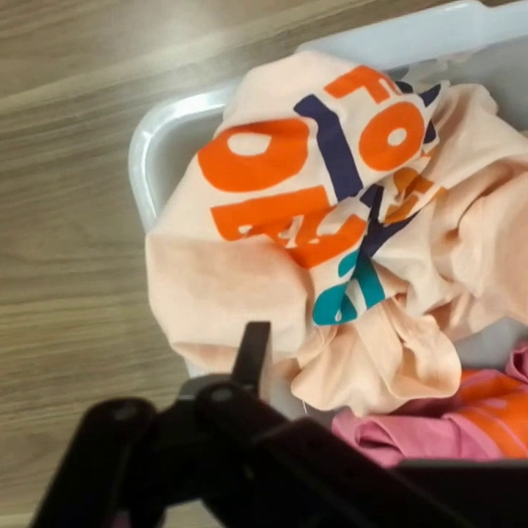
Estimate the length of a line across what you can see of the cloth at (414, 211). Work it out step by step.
True size ≈ 19.5 cm
Edges: (374, 411), (440, 84)
Size in pixels = √((440 - 374)² + (411 - 84)²) = 334 px
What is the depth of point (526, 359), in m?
0.349
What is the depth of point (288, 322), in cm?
27.2
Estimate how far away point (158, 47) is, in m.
0.346
